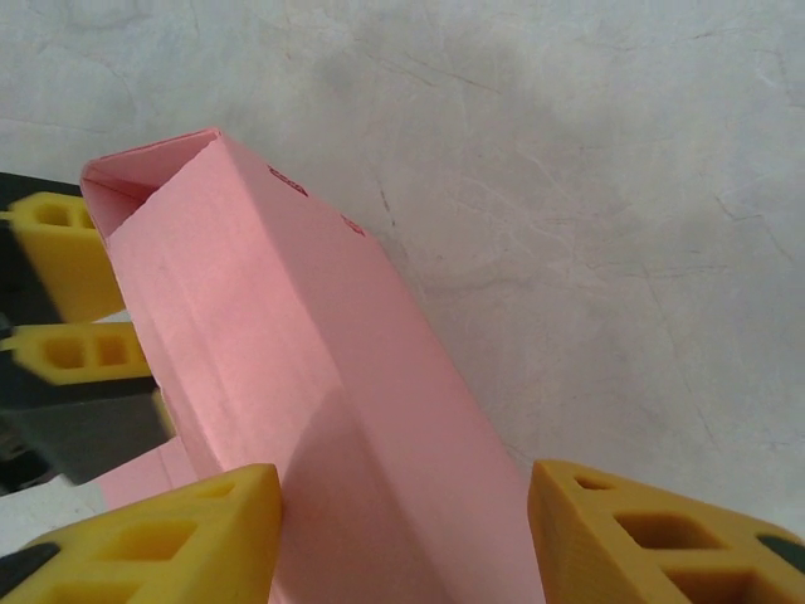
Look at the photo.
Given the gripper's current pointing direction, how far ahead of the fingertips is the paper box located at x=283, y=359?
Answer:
0.02 m.
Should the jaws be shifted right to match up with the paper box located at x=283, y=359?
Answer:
No.
